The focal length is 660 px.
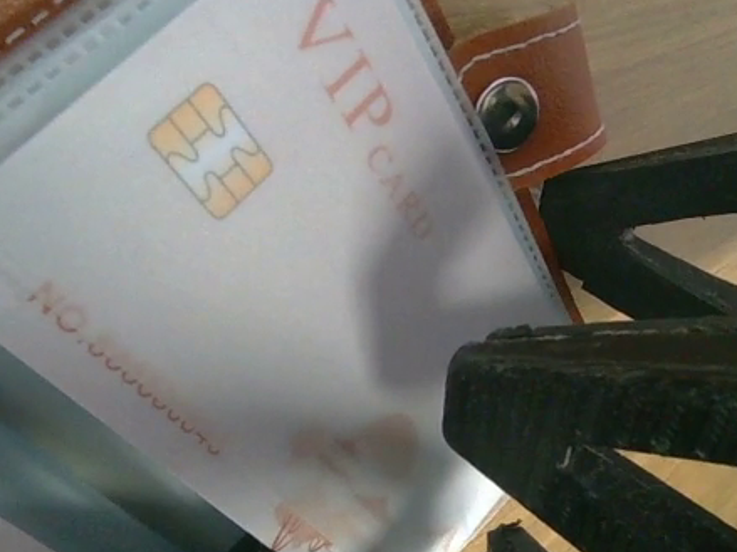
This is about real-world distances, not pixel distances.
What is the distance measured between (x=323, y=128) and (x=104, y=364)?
0.113 feet

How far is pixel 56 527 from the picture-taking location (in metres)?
0.074

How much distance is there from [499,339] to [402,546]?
0.136 feet

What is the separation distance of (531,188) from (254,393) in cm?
5.2

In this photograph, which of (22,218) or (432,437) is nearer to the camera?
(22,218)

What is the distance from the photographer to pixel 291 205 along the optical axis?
0.075 metres

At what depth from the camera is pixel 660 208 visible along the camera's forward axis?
103 mm

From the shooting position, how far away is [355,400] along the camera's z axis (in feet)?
0.279

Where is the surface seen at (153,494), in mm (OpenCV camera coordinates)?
(-27, 27, 81)

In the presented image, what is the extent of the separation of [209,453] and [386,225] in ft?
0.113

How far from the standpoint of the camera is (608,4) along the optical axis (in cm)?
11.6

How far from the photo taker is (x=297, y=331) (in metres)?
0.078

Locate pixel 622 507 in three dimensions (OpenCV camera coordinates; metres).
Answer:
(0.028, 0.025, 0.069)

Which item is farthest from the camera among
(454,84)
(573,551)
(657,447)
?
(573,551)

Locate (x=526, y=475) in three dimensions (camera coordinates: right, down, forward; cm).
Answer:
(1.8, 2.3, 7.3)

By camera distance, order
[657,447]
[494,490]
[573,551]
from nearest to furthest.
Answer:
[657,447]
[494,490]
[573,551]

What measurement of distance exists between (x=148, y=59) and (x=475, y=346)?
0.143ft

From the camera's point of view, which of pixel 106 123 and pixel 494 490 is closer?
pixel 106 123

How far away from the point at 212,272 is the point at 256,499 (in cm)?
2.9

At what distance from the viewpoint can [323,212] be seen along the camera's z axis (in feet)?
0.252

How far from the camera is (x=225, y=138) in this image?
0.226 ft

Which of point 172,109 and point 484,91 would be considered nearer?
point 172,109

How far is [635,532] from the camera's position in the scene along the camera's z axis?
0.223 feet
